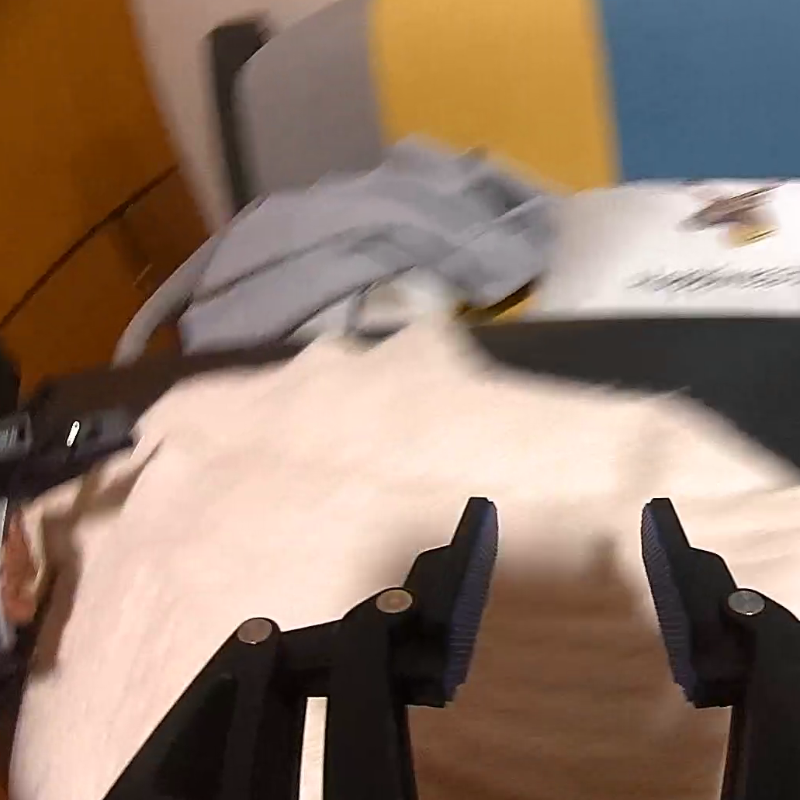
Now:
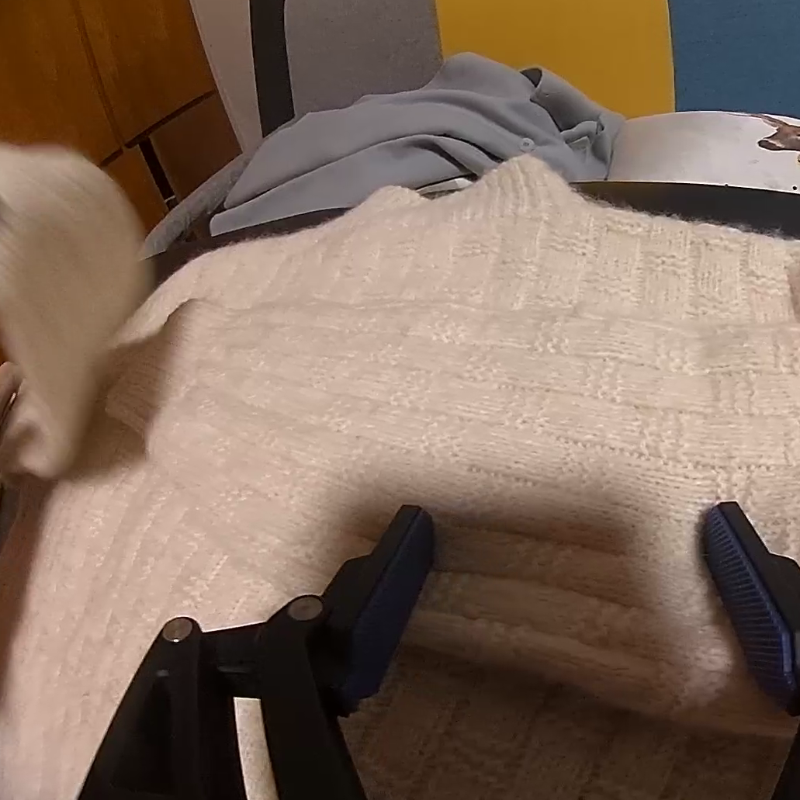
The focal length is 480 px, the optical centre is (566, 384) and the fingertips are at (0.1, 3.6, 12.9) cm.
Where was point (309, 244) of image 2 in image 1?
[268, 386]
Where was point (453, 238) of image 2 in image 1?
[380, 396]
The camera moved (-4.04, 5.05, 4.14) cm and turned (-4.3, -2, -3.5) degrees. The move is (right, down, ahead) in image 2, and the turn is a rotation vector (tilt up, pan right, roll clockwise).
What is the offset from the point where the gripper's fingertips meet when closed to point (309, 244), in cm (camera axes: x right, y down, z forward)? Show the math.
Same point in image 1: (268, 386)
Lens distortion: too large to triangulate
Estimated depth ~ 23.2 cm
Right of the camera ~ -14.3 cm
Down from the camera ~ -7.9 cm
Offset = (right, down, depth) - fingertips = (-14.3, -7.9, 23.2) - (0.1, 3.6, 12.9) = (-14.4, -11.5, 10.3) cm
If I closed now, would that point be between the fingertips? no
